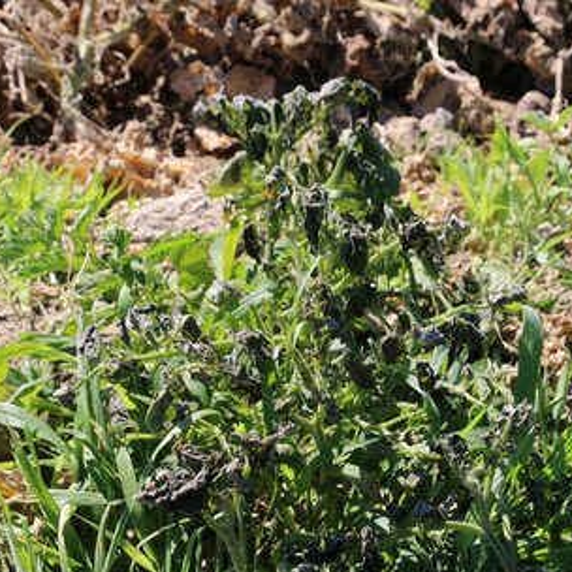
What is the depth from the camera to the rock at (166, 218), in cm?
358.1
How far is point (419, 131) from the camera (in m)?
4.254
